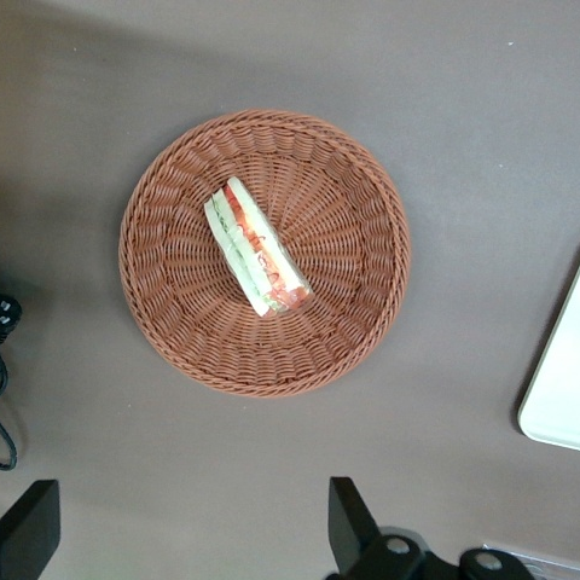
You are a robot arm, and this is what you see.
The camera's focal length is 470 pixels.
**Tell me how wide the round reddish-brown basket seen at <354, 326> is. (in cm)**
29.4 cm

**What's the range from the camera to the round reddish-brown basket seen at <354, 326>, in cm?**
51.5 cm

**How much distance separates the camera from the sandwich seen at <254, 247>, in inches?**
16.9 in

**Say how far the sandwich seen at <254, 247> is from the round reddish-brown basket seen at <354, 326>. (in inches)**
6.3 in

